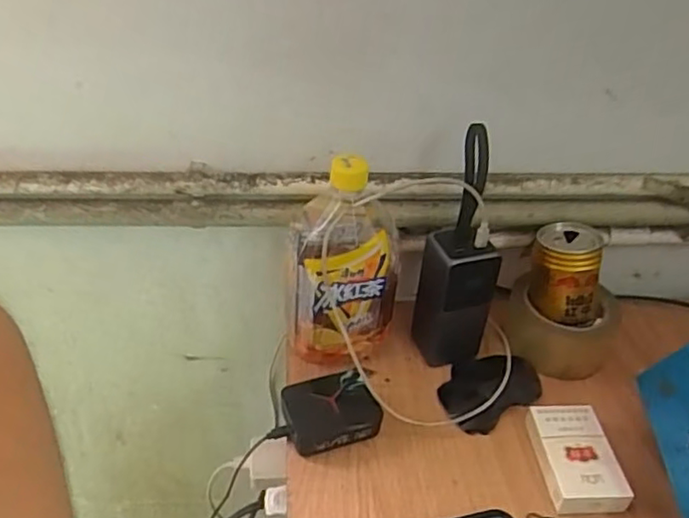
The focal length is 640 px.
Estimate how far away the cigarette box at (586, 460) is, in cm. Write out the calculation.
Opposite edges: (560, 405), (598, 513)
Real size ≈ 9.4 cm
Size in the image = √((598 − 560)² + (513 − 405)²) = 114 px
Distance from the camera = focal length × real size ÷ size in the image = 640 × 9.4 ÷ 114 = 52.8 cm
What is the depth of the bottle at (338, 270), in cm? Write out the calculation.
Opposite edges: (343, 154), (343, 359)
Real size ≈ 18.1 cm
Size in the image = 359 − 154 = 205 px
Distance from the camera = focal length × real size ÷ size in the image = 640 × 18.1 ÷ 205 = 56.5 cm
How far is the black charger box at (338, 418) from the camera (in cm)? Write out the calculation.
Opposite edges: (289, 435), (382, 409)
Real size ≈ 8.1 cm
Size in the image = √((382 − 289)² + (435 − 409)²) = 97 px
Distance from the camera = focal length × real size ÷ size in the image = 640 × 8.1 ÷ 97 = 53.4 cm
